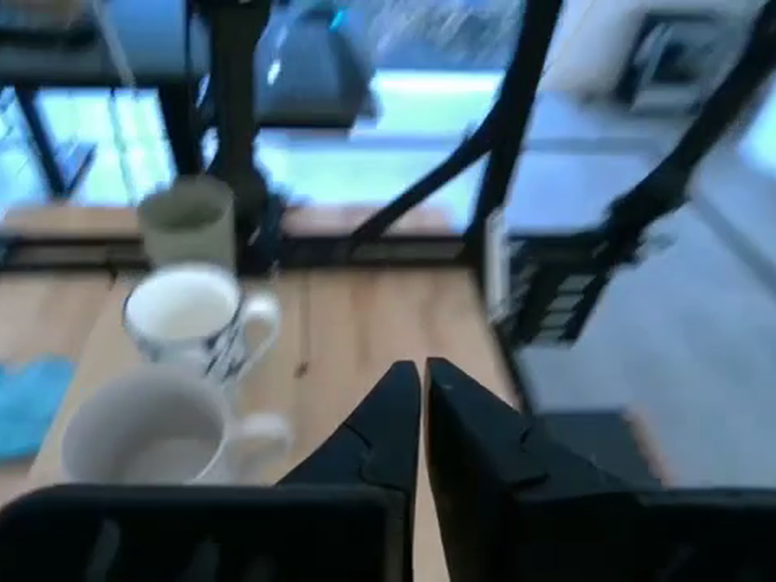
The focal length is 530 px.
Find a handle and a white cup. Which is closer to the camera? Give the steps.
Handle: at (261, 309), depth ≈ 55.5 cm
White cup: at (157, 430), depth ≈ 38.6 cm
Depths: 38.6 < 55.5
Closer to the camera: white cup
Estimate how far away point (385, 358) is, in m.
0.687
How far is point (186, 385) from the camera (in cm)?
36.1
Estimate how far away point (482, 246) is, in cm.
77.8
